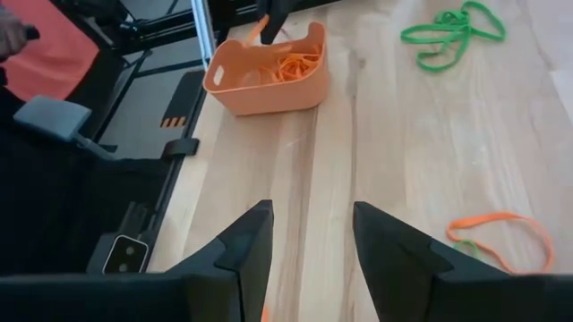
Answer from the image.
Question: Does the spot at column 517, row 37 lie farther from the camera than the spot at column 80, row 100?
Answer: No.

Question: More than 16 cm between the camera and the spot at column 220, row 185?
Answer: Yes.

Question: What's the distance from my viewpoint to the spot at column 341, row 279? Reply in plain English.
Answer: From the lens, the spot at column 341, row 279 is about 25.2 cm away.

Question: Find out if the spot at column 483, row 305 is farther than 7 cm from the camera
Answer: No.

